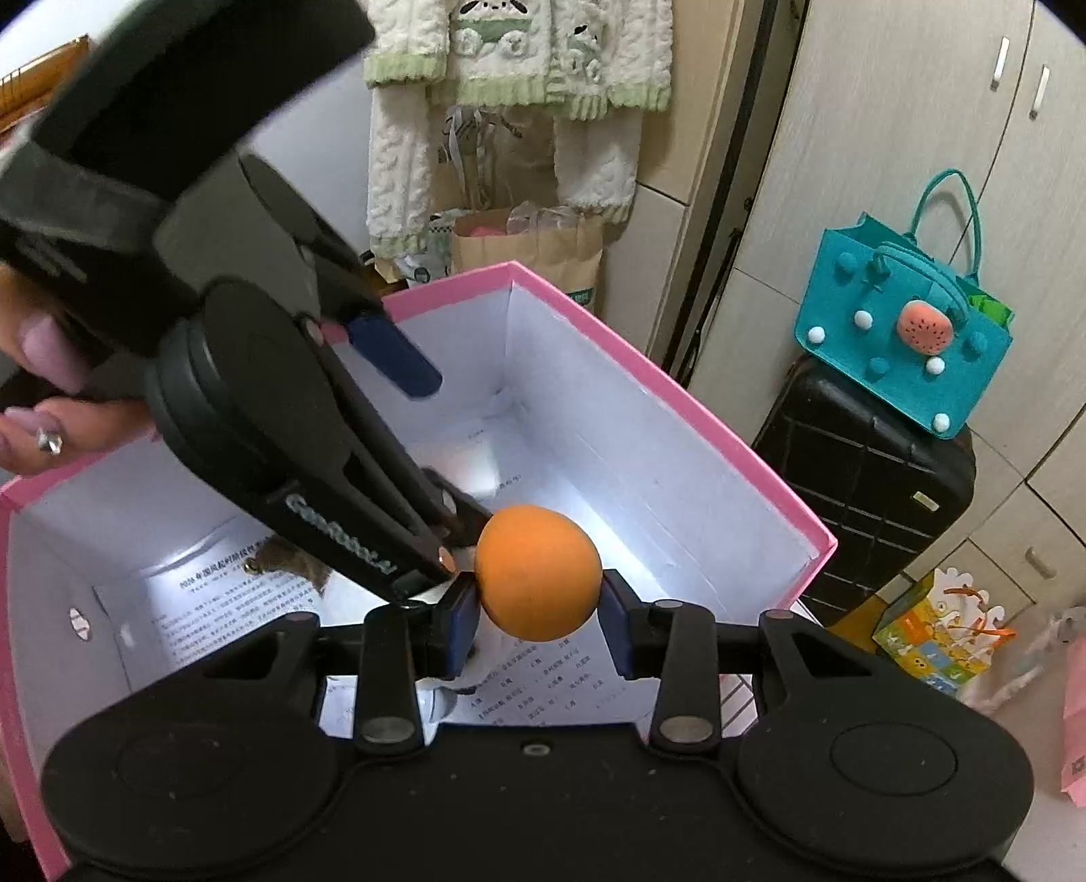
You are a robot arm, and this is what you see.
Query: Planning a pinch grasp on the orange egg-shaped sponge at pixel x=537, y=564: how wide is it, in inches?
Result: 1.4
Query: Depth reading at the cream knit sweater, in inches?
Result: 26.0
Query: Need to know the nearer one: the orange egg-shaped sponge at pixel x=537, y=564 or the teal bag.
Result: orange egg-shaped sponge
